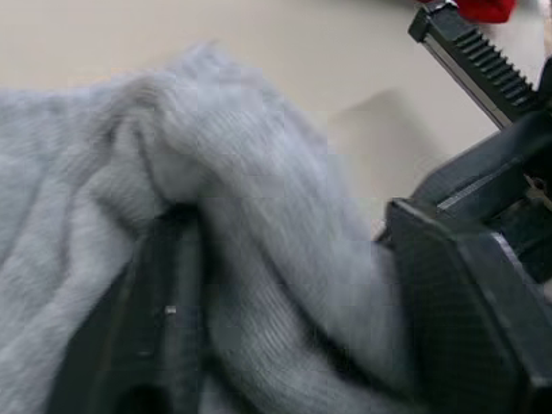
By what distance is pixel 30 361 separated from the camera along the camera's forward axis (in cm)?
6.8

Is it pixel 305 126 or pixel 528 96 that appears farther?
pixel 528 96

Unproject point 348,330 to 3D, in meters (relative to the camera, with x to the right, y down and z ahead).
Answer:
(0.011, 0.018, 0.081)

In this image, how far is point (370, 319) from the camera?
0.272 ft

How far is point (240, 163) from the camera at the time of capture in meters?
0.078

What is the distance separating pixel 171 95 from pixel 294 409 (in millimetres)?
51

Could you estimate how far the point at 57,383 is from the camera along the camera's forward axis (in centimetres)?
5.9

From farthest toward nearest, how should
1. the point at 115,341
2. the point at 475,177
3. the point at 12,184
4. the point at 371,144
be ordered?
the point at 371,144, the point at 475,177, the point at 12,184, the point at 115,341

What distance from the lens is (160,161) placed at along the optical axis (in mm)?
82

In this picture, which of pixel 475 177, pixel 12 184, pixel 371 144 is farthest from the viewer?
pixel 371 144

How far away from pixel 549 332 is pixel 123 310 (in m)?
0.050

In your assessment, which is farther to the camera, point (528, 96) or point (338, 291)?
point (528, 96)

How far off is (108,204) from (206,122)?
0.022 metres

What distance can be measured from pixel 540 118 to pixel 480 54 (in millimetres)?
30

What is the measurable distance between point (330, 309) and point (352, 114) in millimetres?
110

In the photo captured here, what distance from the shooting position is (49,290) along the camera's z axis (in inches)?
3.11

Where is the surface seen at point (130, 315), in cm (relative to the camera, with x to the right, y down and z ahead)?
(-1.8, 1.3, 6.5)

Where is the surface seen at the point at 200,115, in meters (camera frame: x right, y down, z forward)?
(-0.011, -0.014, 0.079)

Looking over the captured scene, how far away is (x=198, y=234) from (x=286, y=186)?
0.016 m

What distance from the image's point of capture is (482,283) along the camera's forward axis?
0.069 m

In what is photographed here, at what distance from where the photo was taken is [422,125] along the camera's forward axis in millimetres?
193

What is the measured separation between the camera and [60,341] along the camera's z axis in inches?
2.78

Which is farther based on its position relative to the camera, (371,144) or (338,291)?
(371,144)
